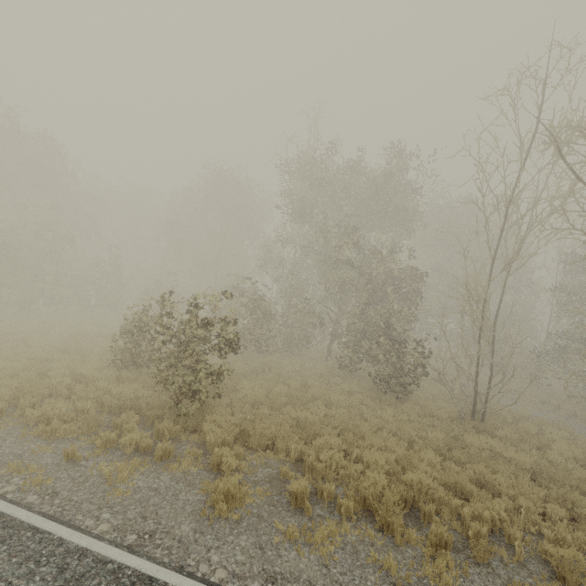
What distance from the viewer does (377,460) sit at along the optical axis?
22.8 ft

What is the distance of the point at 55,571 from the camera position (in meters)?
3.59

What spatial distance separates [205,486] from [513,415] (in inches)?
536

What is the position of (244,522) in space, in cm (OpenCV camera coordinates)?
(-84, 395, 505)

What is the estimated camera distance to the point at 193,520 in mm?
4926

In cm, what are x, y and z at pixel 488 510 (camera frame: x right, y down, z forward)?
(404, 449, 605)

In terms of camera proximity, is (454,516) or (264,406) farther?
(264,406)

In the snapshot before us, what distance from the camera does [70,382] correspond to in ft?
32.1

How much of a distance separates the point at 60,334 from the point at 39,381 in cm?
860

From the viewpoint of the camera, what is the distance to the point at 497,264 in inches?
1021

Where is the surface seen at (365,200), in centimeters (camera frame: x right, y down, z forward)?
(455, -575, 1831)

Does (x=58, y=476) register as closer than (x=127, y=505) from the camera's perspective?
No

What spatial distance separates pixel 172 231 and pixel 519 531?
29.7 m

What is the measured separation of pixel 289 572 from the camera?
424 centimetres

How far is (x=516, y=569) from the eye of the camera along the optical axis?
490 cm

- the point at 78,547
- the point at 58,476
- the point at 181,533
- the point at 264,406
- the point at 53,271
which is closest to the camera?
the point at 78,547

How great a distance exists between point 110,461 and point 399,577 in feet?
18.9

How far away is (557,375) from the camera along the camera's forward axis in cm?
1780

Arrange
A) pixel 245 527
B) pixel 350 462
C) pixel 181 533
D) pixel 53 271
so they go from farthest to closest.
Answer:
pixel 53 271
pixel 350 462
pixel 245 527
pixel 181 533

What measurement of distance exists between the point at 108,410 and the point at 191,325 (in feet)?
12.1

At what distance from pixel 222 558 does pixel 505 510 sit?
248 inches

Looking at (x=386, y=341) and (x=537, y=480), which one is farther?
(x=386, y=341)

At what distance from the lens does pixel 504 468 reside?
26.7 feet
